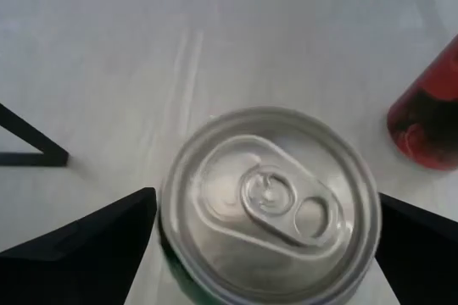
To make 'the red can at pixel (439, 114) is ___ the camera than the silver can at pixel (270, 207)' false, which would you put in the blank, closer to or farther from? closer to
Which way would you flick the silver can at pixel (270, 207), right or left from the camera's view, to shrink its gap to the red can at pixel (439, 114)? right
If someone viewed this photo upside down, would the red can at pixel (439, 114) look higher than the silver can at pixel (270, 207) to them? no
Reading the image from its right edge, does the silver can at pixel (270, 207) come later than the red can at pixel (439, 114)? yes
